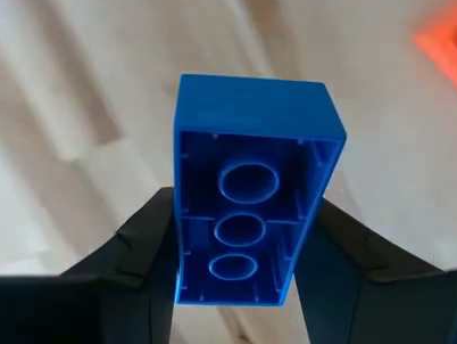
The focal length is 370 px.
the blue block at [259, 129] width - 30 mm
